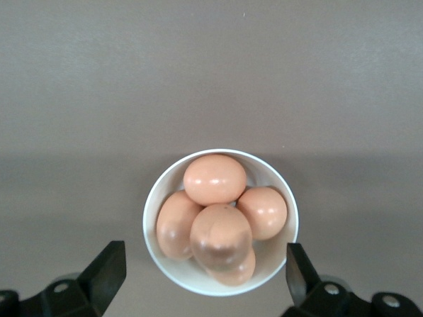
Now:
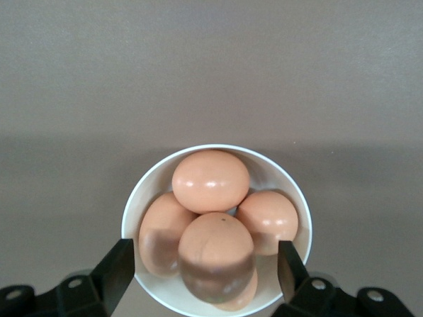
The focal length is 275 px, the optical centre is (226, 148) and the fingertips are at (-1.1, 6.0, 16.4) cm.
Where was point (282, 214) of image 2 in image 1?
[273, 205]
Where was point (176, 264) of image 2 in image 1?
[187, 248]
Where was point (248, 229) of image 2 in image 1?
[246, 217]
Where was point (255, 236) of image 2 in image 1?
[252, 223]
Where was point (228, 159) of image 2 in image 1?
[228, 161]
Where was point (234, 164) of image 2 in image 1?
[233, 165]
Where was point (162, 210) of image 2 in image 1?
[175, 205]
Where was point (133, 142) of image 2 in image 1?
[148, 150]
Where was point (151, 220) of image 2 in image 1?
[166, 213]
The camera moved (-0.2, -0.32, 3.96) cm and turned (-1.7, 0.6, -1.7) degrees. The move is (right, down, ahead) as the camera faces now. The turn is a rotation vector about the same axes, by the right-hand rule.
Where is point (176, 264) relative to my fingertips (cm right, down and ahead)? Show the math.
In image 1: (187, 248)
Lens distortion: small
With the camera's turn undone = (187, 248) rotated by (1.7, -0.6, 1.7) degrees = (182, 238)
Shift in y = 238 - 264 = -26 px
Pixels from centre = 238 - 148 = 90 px
Depth = (focal length * move down - pixels from centre * move ahead) / shift = (275 * (-0.32) - 90 * 3.96) / (-26) = (-88 - 356.4) / (-26) = -444.4 / (-26) = 17.1 cm
Right of the camera = (x - centre x) * depth / focal length = (176 - 226) * 17.1 / 275 = -3.1 cm
Down from the camera = (y - centre y) * depth / focal length = (264 - 148) * 17.1 / 275 = 7.2 cm
From the fingertips = (right, down, depth) - fingertips = (-3.1, 7.2, 17.1) - (-1.1, 6.0, 16.4) = (-2.0, 1.2, 0.7) cm
If I closed now, would that point be between the fingertips? maybe
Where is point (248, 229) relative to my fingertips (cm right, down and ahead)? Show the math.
In image 1: (246, 217)
Lens distortion: small
With the camera's turn undone = (246, 217) rotated by (1.7, -0.6, 1.7) degrees = (241, 209)
Shift in y = 209 - 229 = -20 px
Pixels from centre = 209 - 148 = 61 px
Depth = (focal length * move down - pixels from centre * move ahead) / shift = (275 * (-0.32) - 61 * 3.96) / (-20) = (-88 - 241.56) / (-20) = -329.56 / (-20) = 16.5 cm
Right of the camera = (x - centre x) * depth / focal length = (248 - 226) * 16.5 / 275 = 1.3 cm
Down from the camera = (y - centre y) * depth / focal length = (229 - 148) * 16.5 / 275 = 4.9 cm
From the fingertips = (right, down, depth) - fingertips = (1.3, 4.9, 16.5) - (-1.1, 6.0, 16.4) = (2.4, -1.1, 0.1) cm
If I closed now, would that point be between the fingertips? maybe
